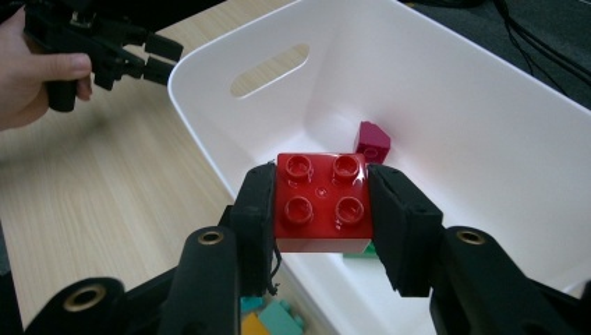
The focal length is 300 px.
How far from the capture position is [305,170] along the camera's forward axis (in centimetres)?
11.4

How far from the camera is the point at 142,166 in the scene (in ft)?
1.124

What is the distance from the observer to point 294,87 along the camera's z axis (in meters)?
0.299

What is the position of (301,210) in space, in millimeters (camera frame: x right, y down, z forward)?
(2, 14, 100)

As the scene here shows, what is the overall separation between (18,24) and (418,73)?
342mm

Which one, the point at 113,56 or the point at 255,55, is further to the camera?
the point at 113,56

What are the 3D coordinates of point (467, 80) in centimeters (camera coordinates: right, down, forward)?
(12.3, -6.2, 21.4)

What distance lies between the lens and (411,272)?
0.252 ft

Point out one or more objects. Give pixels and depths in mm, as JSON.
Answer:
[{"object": "red block", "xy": [322, 200], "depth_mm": 104}]

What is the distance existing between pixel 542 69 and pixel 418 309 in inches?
58.54

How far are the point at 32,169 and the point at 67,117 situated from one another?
0.078 m

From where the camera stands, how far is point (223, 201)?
1.031 feet

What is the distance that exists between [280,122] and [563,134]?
0.226m

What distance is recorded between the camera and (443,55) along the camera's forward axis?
0.219 metres

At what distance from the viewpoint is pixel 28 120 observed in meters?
0.305

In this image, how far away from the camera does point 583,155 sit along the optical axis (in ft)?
0.582

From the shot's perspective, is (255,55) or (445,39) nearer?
(445,39)
